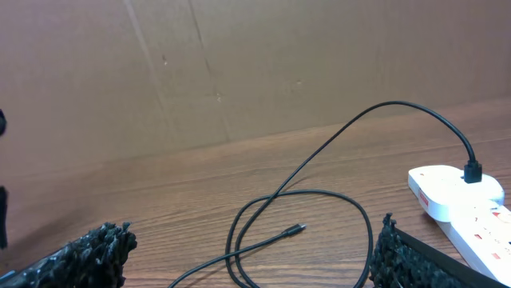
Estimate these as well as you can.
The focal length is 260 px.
**need to line the fingers up with the black connector @ (x=473, y=175), which way, left or right?**
right

